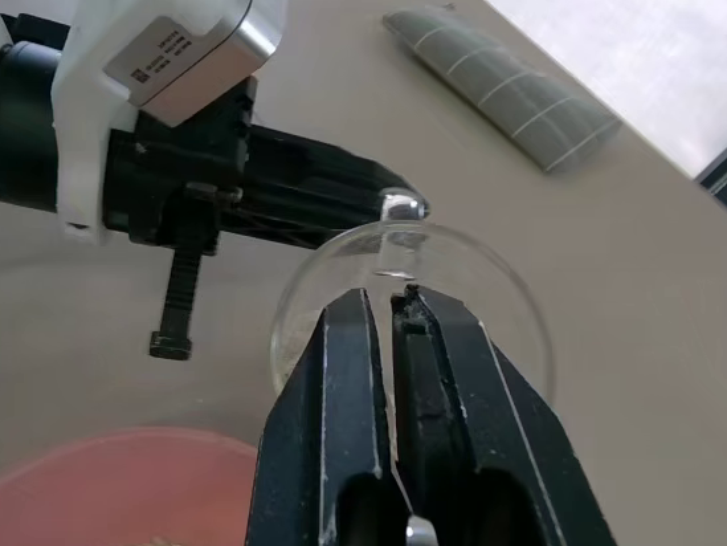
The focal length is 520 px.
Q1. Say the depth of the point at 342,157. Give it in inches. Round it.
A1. 7

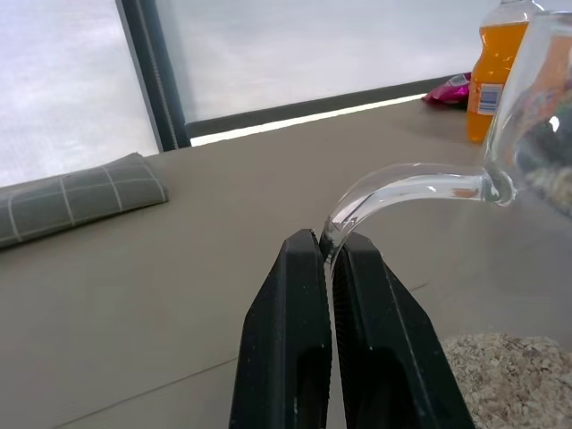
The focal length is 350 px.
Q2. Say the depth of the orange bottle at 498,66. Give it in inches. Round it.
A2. 13

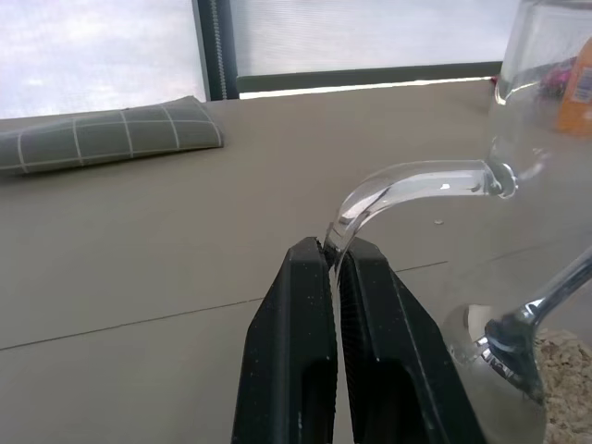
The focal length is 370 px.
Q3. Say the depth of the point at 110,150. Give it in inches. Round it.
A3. 12

